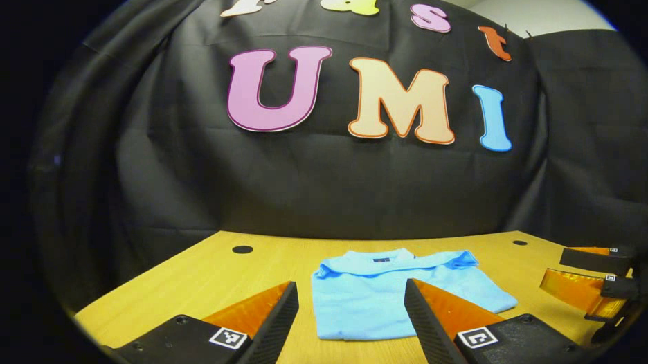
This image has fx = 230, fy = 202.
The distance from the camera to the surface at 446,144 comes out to 582 mm.
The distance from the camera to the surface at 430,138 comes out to 582 mm.
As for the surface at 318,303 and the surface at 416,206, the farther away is the surface at 416,206.
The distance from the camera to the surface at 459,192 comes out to 590 mm.
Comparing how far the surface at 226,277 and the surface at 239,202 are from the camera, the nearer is the surface at 226,277.
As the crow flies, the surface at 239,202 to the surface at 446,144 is 644 mm.
